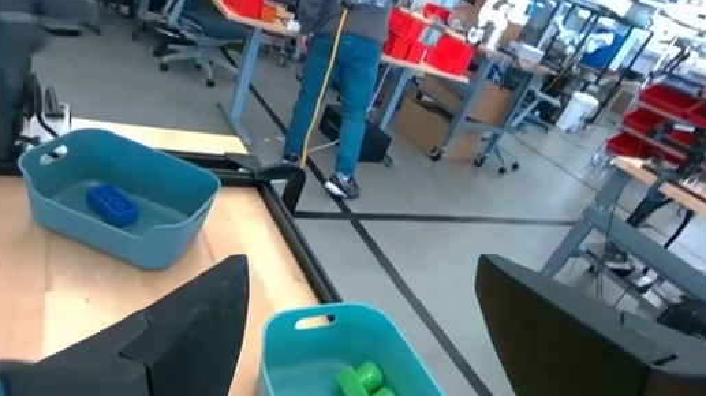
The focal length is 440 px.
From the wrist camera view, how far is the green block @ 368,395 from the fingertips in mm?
359
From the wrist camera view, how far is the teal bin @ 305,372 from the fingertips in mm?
378
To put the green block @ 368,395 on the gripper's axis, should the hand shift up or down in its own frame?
down
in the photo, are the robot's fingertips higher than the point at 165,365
yes
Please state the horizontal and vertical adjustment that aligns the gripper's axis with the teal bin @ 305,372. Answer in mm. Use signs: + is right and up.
(-27, -271)
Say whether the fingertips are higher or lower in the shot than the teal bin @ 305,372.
higher
